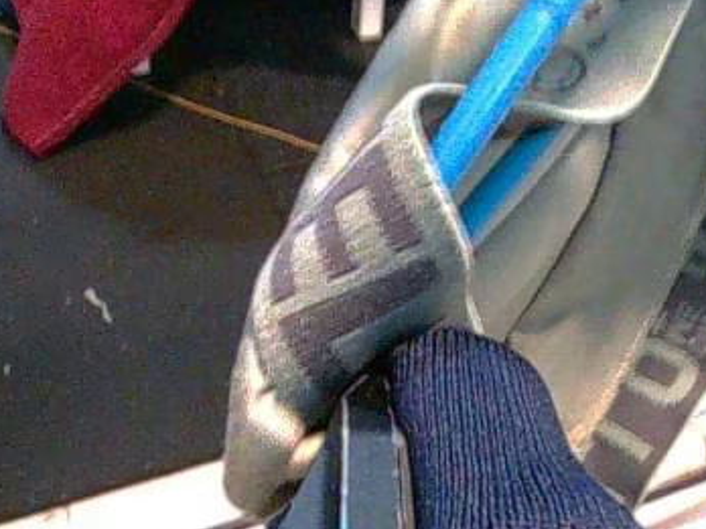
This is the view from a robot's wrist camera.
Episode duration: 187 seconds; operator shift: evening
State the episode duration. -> The episode duration is 187 seconds.
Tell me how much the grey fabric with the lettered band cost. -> The photo doesn't show what the grey fabric cost, so I can't tell.
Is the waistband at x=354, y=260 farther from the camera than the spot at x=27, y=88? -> no
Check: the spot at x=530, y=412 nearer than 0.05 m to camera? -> no
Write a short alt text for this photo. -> Close-up of a pale grey garment with a lettered elastic band, a bright blue rod and a navy ribbed fabric piece.
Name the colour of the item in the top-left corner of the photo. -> The item in the top-left corner is red.
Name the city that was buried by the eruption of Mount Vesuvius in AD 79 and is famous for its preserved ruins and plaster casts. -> That city is Pompeii.
